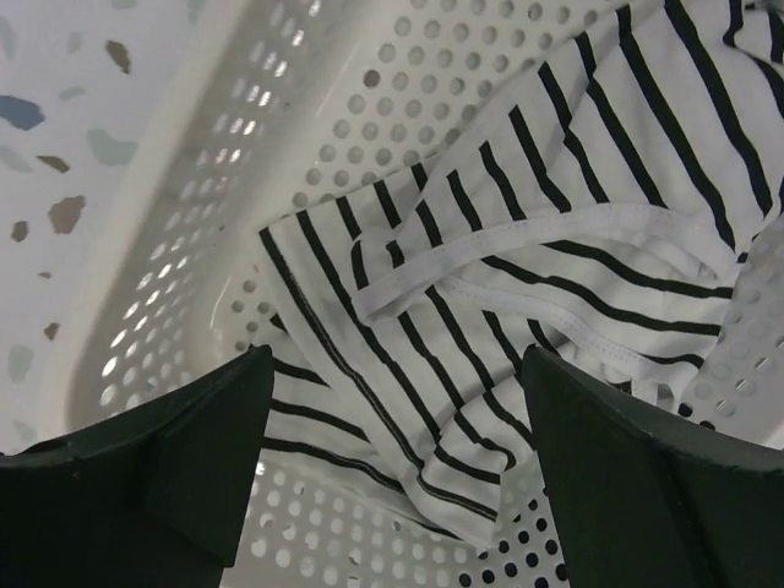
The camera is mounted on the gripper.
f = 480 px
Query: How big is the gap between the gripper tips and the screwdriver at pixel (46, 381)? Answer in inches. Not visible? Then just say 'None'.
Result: None
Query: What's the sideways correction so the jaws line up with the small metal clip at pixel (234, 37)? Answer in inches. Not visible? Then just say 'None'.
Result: None
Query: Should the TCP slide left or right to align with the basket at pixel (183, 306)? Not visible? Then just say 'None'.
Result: Left
